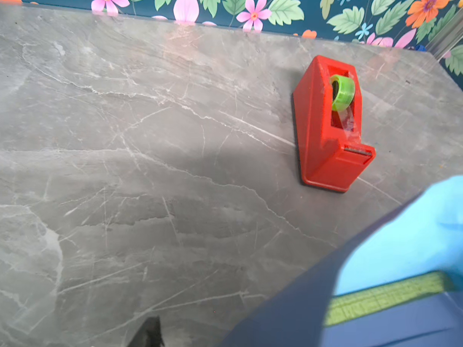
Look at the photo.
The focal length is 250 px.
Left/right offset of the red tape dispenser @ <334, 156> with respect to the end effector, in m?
Should be 0.125 m right.
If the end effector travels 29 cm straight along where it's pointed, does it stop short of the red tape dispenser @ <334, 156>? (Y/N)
N.
